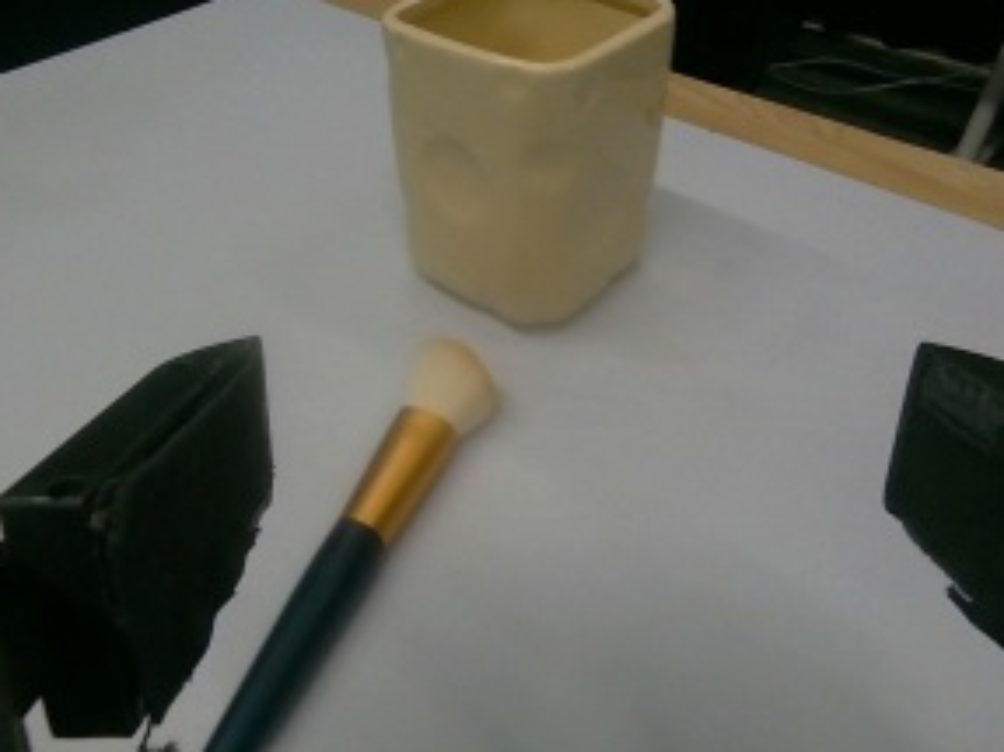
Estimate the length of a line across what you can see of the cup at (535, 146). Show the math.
Actual size ~ 9.9 cm
Endpoints: (393, 129), (657, 162)
Apparent size = sqrt((657 - 393)**2 + (162 - 129)**2) = 266 px
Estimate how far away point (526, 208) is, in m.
0.257
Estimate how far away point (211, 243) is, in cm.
35.2
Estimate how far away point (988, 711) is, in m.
0.196
